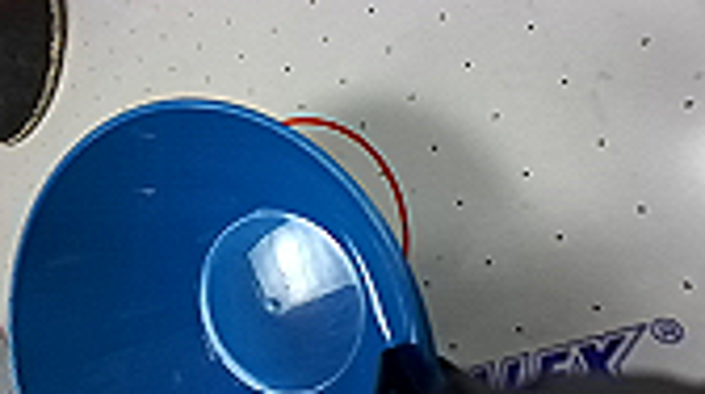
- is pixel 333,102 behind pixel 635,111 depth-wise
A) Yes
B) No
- A
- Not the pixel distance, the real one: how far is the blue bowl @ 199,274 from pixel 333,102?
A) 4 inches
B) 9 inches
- A
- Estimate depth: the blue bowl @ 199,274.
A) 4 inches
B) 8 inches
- B
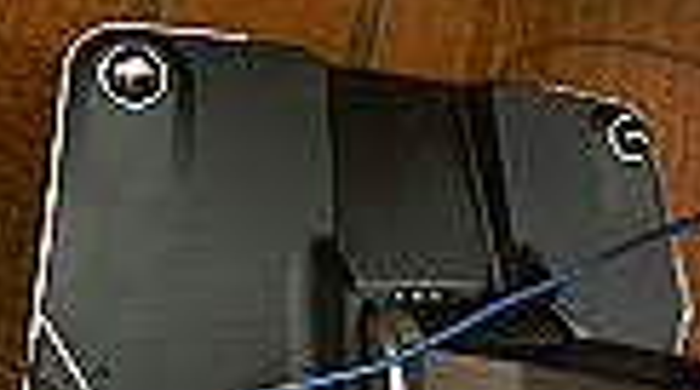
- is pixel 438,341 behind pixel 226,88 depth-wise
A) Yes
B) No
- B
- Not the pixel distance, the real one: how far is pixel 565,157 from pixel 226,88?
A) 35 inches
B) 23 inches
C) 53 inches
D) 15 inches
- D
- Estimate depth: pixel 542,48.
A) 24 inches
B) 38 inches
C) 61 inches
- B
